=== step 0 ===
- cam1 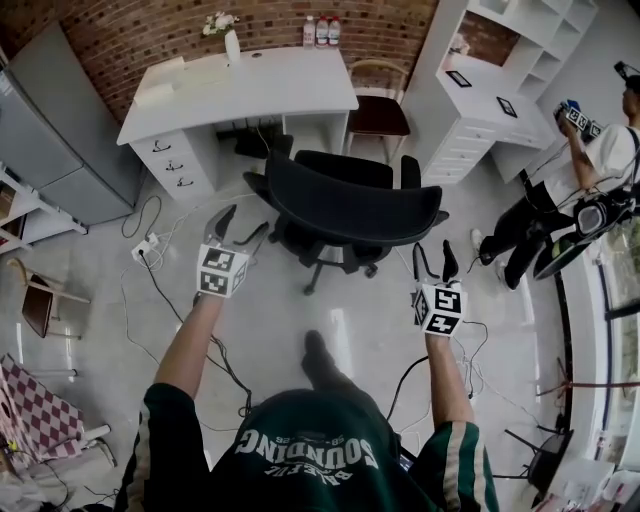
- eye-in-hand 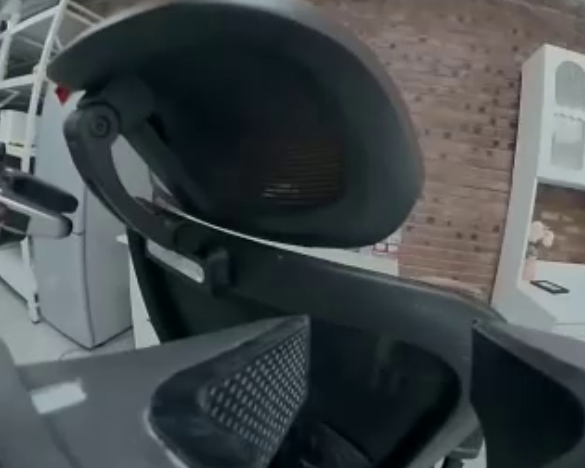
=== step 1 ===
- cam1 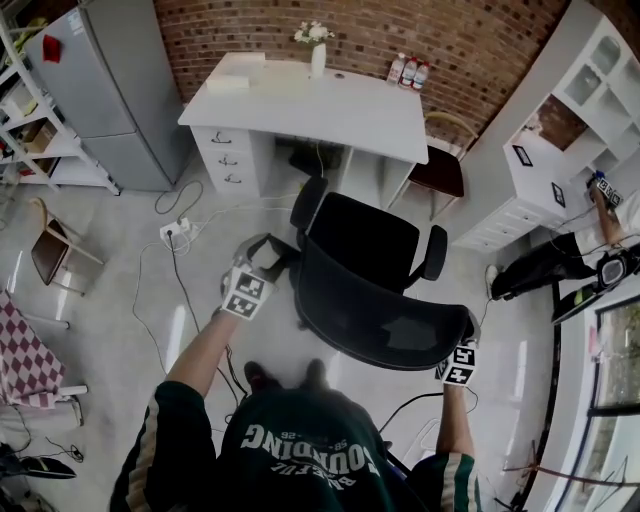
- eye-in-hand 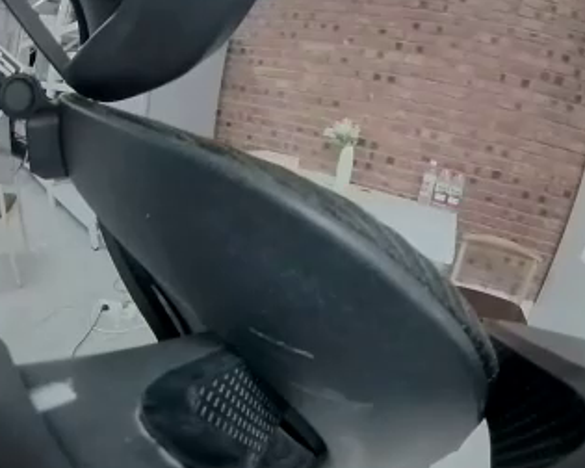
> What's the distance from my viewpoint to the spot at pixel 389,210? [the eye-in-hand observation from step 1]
114.9 cm.
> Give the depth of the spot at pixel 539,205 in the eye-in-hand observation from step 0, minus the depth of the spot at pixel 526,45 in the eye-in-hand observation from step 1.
35.1 cm.
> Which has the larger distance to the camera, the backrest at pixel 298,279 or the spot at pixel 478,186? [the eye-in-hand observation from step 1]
The spot at pixel 478,186.
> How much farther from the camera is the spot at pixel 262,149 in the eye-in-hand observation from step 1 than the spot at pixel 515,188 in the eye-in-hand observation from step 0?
65.2 cm.
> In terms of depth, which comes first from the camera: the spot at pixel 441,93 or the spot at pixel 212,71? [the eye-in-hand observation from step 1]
The spot at pixel 441,93.
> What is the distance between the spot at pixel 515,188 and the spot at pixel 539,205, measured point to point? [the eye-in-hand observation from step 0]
26.5 cm.
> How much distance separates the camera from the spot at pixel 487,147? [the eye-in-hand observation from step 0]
118.6 cm.
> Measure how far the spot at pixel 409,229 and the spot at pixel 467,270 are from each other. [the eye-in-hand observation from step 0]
40.8 cm.
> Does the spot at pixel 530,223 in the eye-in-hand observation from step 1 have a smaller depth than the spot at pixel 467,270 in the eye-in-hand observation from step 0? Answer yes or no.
Yes.
